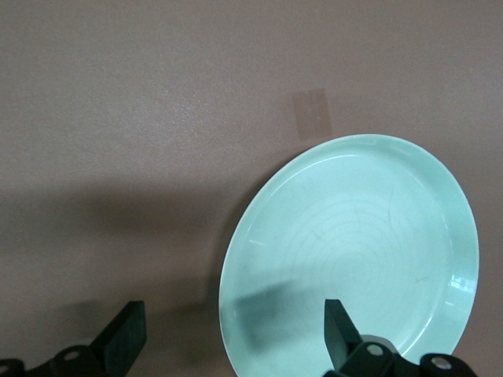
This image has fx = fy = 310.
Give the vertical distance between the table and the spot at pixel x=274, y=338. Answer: 0 inches.
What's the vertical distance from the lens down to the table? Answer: 7 inches.
